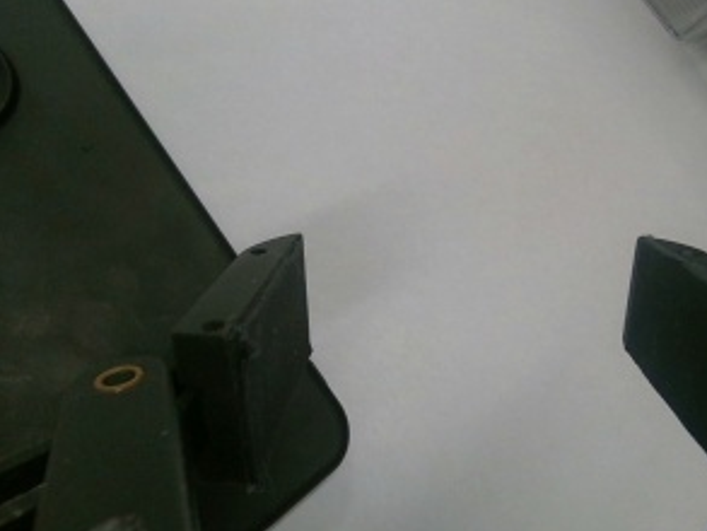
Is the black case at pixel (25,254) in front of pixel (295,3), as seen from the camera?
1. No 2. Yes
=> 2
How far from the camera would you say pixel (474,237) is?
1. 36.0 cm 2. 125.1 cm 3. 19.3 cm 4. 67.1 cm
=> 3
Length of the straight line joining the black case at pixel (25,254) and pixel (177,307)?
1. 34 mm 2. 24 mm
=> 1
